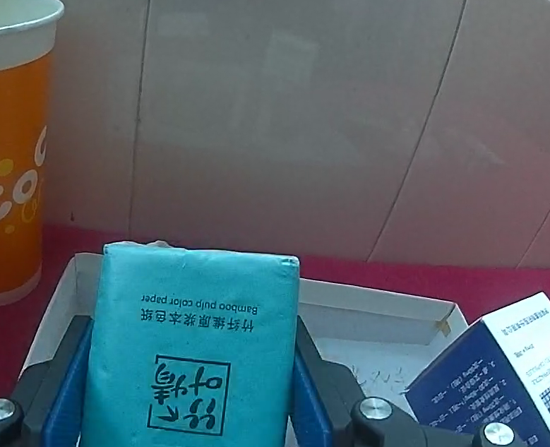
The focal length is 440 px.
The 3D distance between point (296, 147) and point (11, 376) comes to 22.1 centimeters.
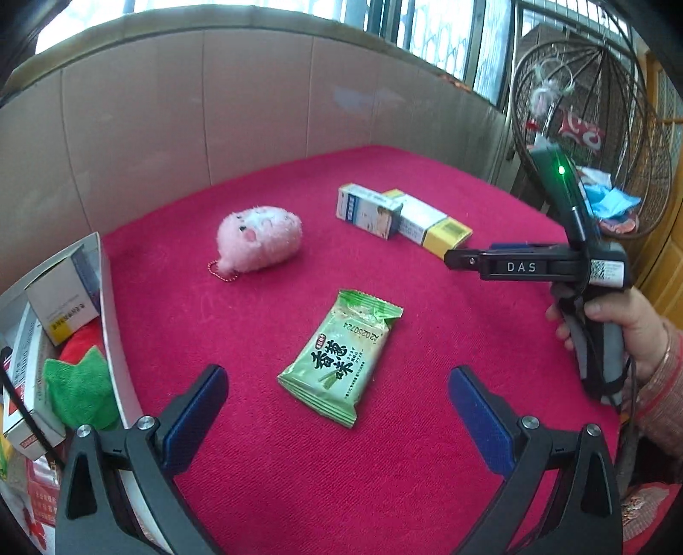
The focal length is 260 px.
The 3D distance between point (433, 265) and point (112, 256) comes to 34.9 centimeters.
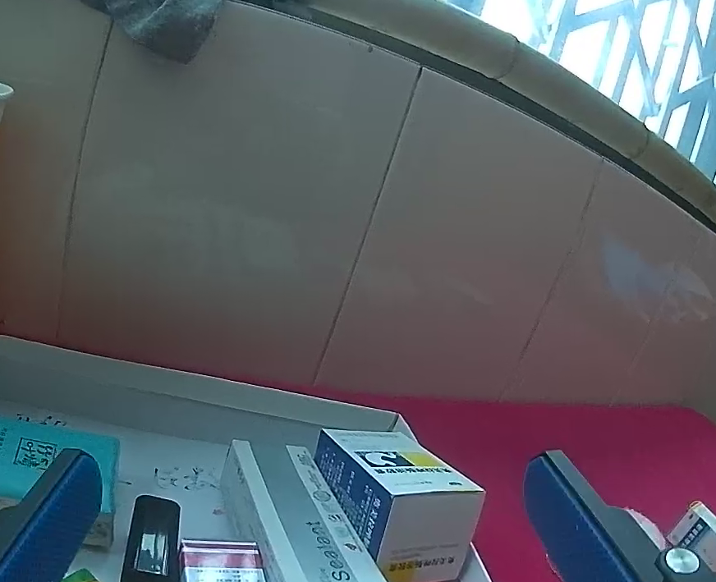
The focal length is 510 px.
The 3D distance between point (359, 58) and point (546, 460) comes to 27.1 centimeters.
